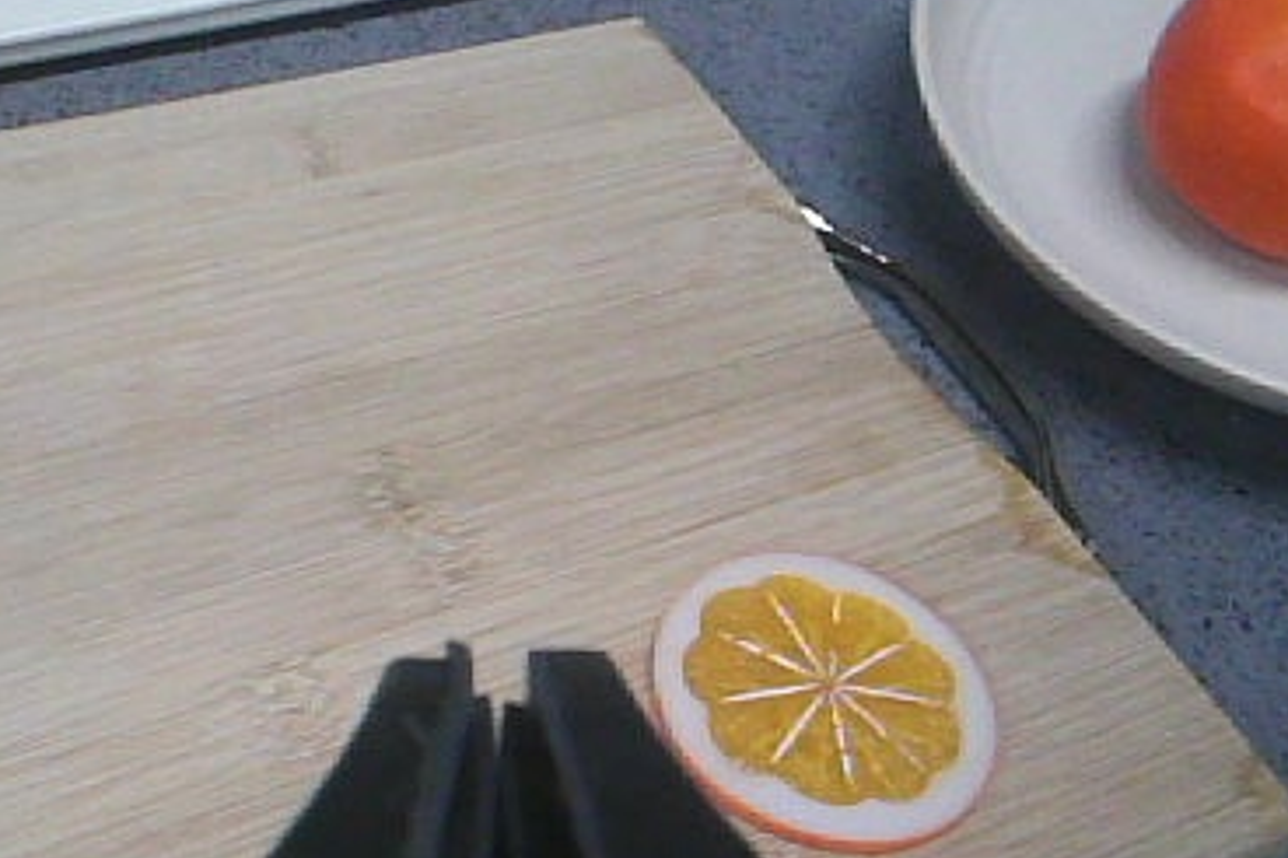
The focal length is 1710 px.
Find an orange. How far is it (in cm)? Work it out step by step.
Location: (824, 702)
Edges: (661, 621), (983, 782)
Size in pixels = sqrt((983 - 661)**2 + (782 - 621)**2) = 360 px
Physical size ~ 5.9 cm
Distance = focal length * physical size / size in pixels = 1710 * 5.9 / 360 = 28.0 cm
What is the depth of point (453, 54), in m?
0.407
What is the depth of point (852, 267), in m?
0.387
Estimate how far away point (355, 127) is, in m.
0.386
